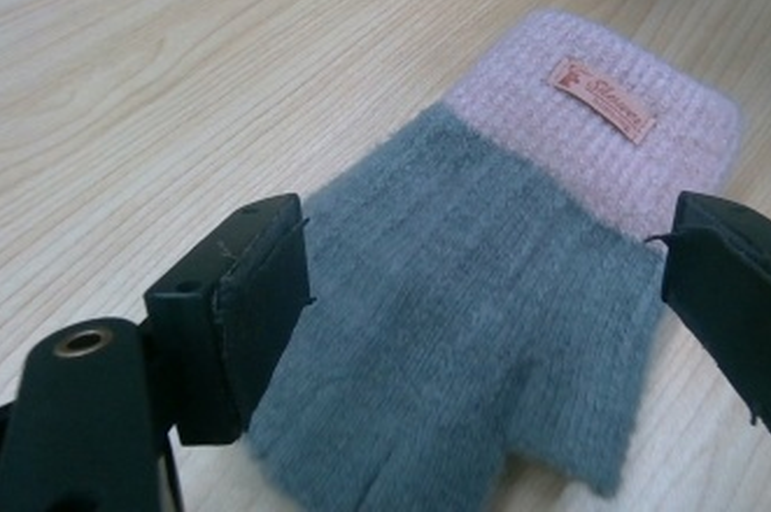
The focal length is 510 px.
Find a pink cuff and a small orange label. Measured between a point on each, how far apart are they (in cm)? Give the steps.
Pink cuff: pixel (625, 178), depth ≈ 14.5 cm
Small orange label: pixel (583, 82), depth ≈ 14.4 cm
Gap in the image plane ≈ 3.0 cm
Depth gap = 14.5 - 14.4 = 0.1 cm
Straight-line distance = √(gap in the image plane² + depth gap²) = √(3.0² + 0.1²) = 3.0 cm
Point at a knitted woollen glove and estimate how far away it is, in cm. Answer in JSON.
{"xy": [464, 359], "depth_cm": 13.7}
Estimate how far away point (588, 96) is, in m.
0.143
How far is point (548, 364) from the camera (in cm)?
13.7
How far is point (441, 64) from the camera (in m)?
0.200
